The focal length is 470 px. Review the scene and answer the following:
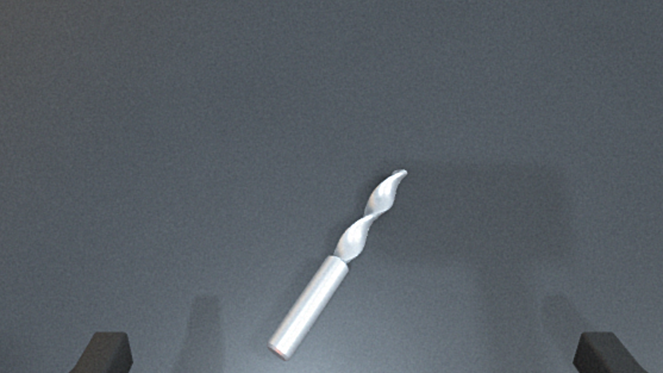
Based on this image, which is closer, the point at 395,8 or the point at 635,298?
the point at 635,298

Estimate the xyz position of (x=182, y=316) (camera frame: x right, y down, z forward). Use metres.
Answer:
(-0.052, 0.045, 0.164)

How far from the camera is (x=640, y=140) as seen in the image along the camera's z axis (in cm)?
22.0

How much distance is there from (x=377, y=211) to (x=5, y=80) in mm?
186

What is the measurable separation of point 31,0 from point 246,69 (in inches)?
5.12

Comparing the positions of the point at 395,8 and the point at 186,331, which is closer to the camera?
the point at 186,331

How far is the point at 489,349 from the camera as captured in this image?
6.50 inches

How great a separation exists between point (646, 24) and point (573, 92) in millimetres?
78

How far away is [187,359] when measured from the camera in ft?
0.514

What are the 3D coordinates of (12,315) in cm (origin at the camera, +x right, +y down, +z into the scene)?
(-11.1, 4.5, 16.0)

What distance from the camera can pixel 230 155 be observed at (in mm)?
202

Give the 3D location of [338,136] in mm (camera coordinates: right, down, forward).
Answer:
(3, -23, 211)

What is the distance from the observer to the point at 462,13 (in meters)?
0.262

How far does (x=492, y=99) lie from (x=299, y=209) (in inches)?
4.35

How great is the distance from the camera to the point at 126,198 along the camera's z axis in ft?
0.615

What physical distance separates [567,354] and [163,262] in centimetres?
14.7

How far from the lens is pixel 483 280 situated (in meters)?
0.178

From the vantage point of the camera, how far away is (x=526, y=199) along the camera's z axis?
0.652 ft

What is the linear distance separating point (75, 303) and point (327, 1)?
195 mm

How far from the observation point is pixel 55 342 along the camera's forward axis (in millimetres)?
157
